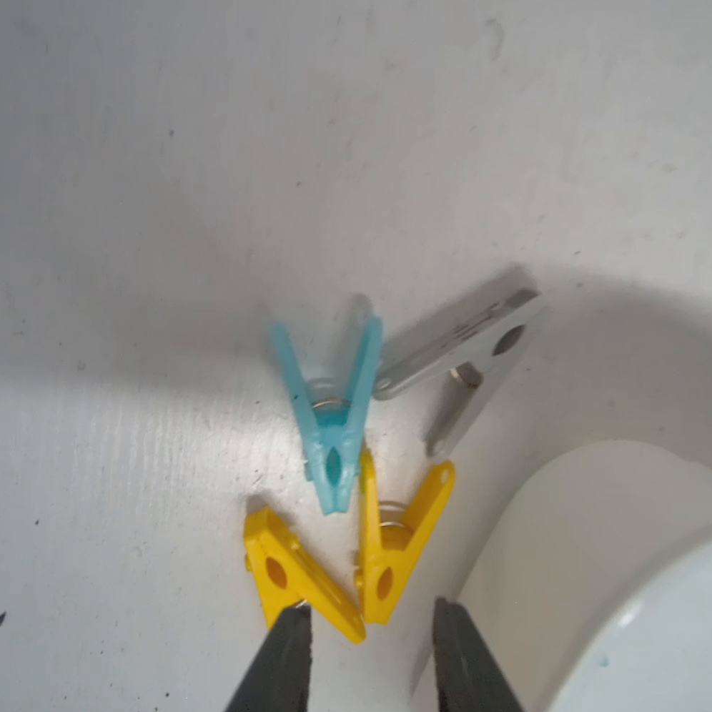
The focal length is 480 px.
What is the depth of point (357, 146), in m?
0.131
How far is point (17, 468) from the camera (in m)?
0.139
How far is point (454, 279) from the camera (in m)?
0.145
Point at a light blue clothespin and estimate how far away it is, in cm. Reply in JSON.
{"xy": [329, 422], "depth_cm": 14.2}
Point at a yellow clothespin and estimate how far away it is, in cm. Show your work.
Pixel: (290, 577)
Edge pixels: (264, 614), (319, 566)
Apparent span = √((319 − 264)² + (614 − 566)²) = 73 px
Real span ≈ 2.3 cm
Distance from the camera = focal length × real span ÷ apparent span = 480 × 2.3 ÷ 73 = 15.1 cm
